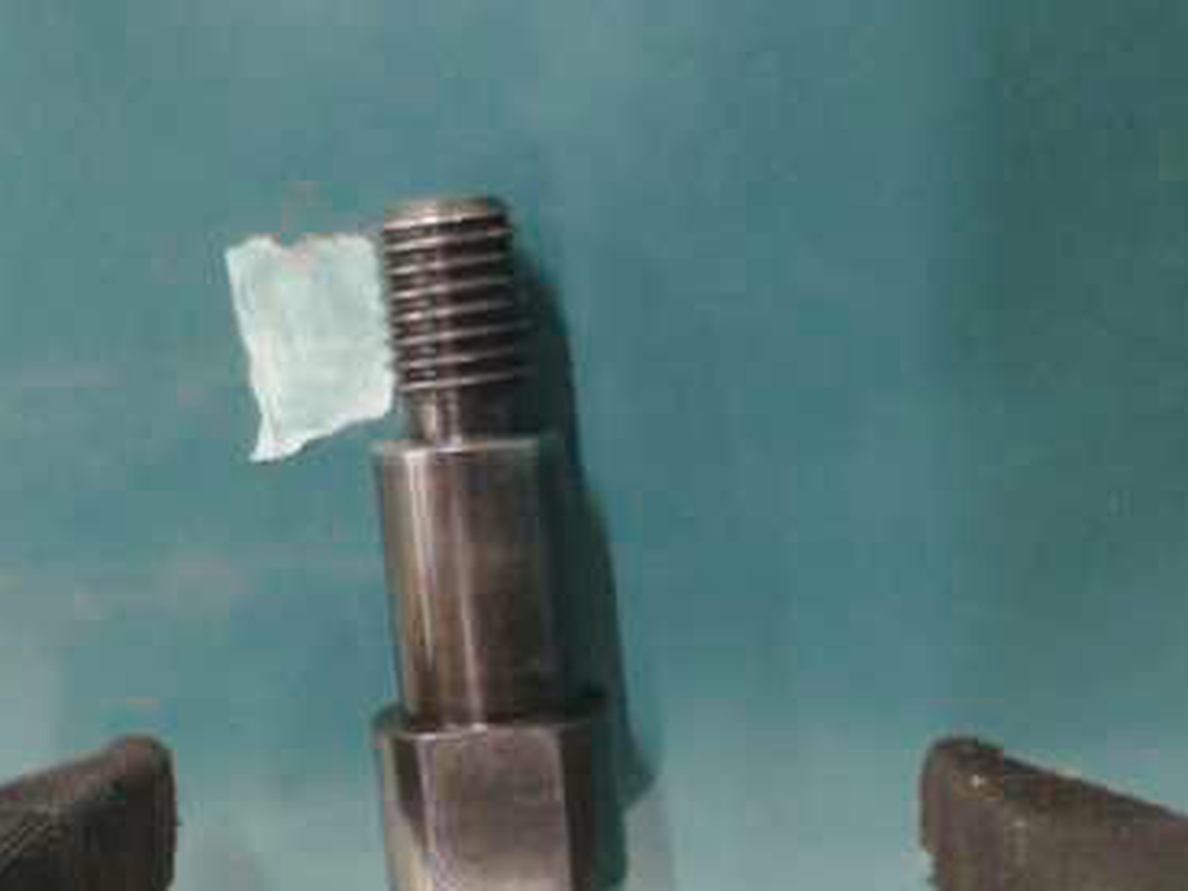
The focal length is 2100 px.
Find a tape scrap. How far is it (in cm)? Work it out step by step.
Pixel: (308, 340)
Opposite edges: (300, 240), (326, 438)
Size in the image = √((326 − 300)² + (438 − 240)²) = 200 px
Actual size ≈ 1.6 cm
Distance from the camera = focal length × actual size ÷ size in the image = 2100 × 1.6 ÷ 200 = 16.8 cm
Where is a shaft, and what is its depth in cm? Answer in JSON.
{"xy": [479, 614], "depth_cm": 16.6}
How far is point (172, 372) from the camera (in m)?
0.17
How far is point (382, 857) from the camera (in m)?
0.18
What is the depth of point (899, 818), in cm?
18.5
